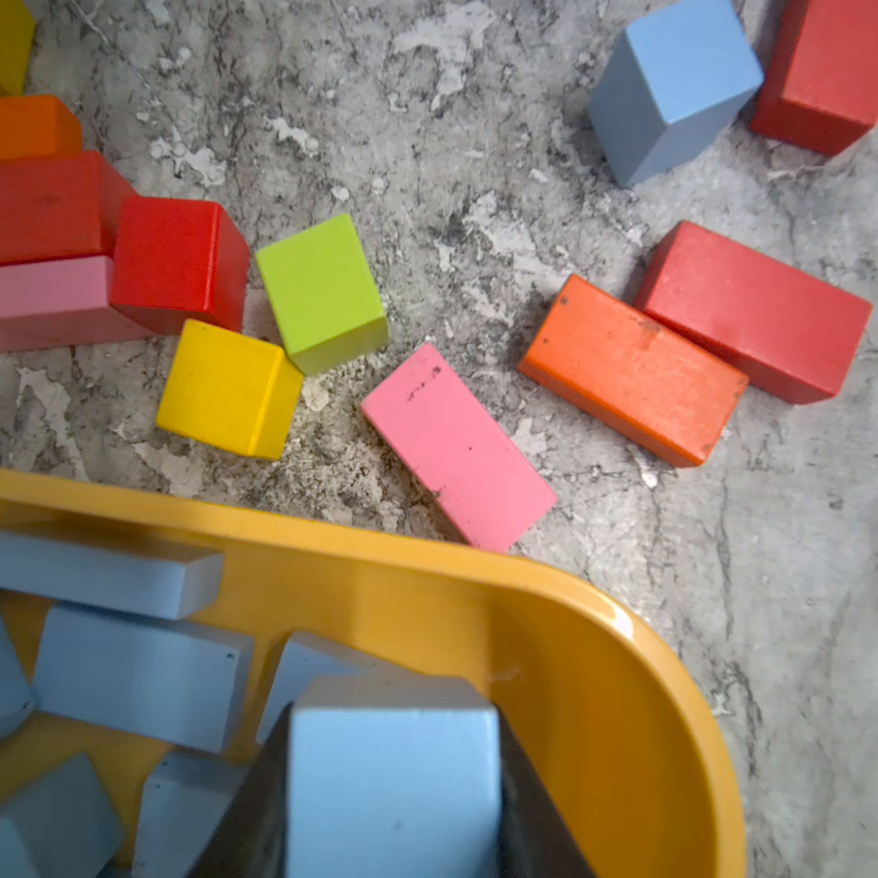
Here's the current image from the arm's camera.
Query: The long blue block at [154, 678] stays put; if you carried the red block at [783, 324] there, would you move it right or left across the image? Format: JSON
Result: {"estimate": "left"}
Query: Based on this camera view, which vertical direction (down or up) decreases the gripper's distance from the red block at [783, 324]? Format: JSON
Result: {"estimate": "up"}
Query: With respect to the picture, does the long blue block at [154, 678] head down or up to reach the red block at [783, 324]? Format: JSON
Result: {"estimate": "up"}
